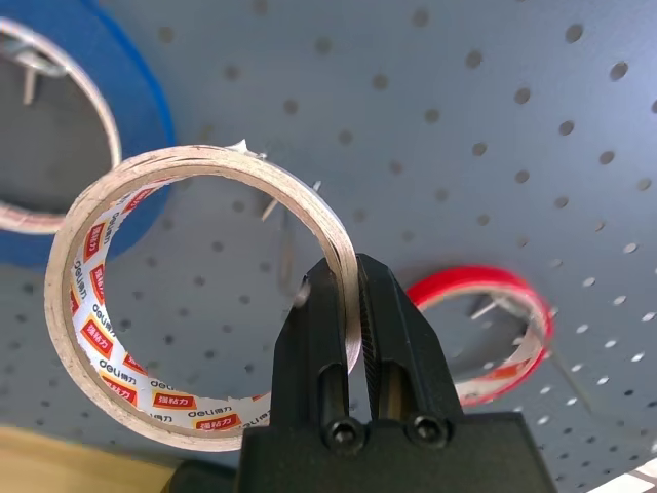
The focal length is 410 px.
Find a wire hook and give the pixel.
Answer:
(270,210)

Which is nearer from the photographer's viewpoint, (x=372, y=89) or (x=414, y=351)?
(x=414, y=351)

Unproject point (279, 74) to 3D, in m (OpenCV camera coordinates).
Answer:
(-0.019, -0.077, 0.182)

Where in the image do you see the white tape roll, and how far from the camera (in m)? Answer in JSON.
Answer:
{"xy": [108, 350], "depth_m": 0.139}

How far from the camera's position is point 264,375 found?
0.877 ft

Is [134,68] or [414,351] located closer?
[414,351]

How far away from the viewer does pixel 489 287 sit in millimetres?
230

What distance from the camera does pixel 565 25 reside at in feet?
0.577

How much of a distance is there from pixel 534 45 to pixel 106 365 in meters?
0.217

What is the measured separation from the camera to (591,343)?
267 millimetres

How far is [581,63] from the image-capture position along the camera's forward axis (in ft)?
0.603

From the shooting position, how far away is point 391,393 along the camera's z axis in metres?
0.083

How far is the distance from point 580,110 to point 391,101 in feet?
0.305

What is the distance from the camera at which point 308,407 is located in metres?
0.078

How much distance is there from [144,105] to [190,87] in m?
0.022

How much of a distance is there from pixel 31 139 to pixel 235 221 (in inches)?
3.99

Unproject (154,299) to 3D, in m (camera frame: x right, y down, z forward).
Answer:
(-0.095, 0.030, 0.229)

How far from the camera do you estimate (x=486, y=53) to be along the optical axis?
18.0 cm

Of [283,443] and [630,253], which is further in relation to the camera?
[630,253]
